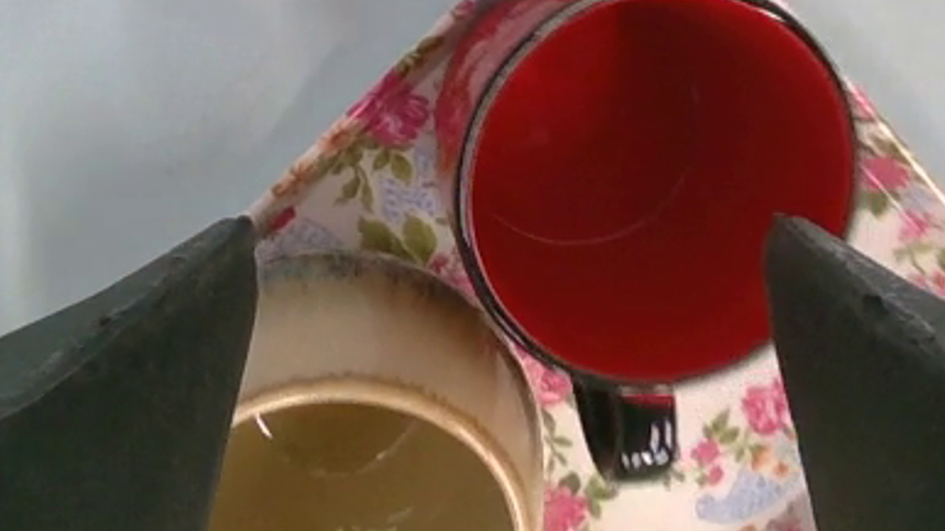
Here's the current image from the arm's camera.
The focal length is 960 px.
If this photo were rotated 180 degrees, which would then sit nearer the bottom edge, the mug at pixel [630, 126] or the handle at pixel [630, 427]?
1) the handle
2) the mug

2

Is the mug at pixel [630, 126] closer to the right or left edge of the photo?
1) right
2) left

1

